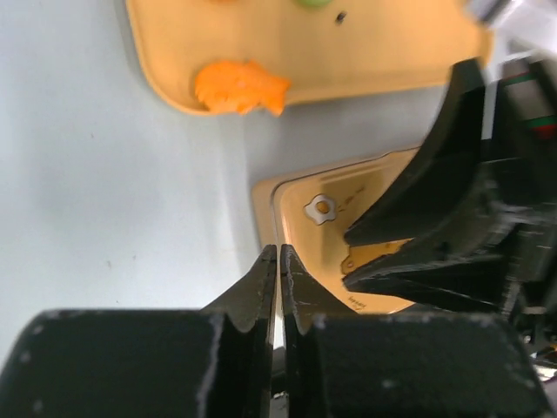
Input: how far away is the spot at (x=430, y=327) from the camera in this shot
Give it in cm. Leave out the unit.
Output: 3.3
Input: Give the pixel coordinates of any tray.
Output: (x=375, y=51)
